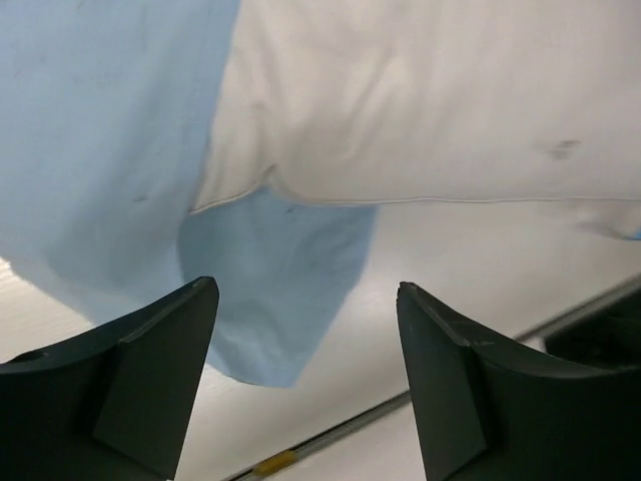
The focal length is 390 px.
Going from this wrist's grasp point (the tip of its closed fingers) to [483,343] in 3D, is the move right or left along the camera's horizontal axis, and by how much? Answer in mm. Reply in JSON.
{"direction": "right", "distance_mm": 42}

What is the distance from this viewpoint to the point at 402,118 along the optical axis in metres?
0.19

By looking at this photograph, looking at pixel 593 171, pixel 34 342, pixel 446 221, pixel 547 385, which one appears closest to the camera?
pixel 547 385

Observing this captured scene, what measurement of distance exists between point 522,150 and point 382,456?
33.6 cm

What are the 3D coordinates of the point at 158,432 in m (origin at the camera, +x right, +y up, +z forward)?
(-0.041, -0.048, 0.099)

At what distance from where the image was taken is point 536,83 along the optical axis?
20.5 centimetres

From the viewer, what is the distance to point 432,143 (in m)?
0.20

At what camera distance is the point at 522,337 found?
449 millimetres

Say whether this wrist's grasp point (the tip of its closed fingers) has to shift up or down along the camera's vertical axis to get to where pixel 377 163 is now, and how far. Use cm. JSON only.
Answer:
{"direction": "up", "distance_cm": 5.8}

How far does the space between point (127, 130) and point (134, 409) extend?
136 mm

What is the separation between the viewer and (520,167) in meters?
0.22

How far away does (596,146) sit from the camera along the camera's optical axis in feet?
0.74

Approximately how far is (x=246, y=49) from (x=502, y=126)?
0.14 metres

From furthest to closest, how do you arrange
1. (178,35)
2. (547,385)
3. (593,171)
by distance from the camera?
(593,171) > (178,35) > (547,385)

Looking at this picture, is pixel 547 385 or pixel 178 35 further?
pixel 178 35

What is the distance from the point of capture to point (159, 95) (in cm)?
17.7

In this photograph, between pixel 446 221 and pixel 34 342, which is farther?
pixel 446 221

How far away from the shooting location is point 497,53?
19.6 cm

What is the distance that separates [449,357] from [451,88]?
0.15m

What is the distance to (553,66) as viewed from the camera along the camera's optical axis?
0.674 feet

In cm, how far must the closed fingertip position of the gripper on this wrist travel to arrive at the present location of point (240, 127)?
8.1

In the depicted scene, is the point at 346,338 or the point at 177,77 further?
the point at 346,338

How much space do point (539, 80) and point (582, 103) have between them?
32mm

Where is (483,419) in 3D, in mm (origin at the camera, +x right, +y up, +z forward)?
(30, -32, 71)

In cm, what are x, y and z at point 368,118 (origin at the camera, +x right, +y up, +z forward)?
(2.3, 6.0, 18.8)

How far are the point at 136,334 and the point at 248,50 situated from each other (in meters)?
0.13

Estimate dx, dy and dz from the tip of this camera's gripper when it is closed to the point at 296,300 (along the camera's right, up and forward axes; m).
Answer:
(-0.016, -0.036, 0.221)
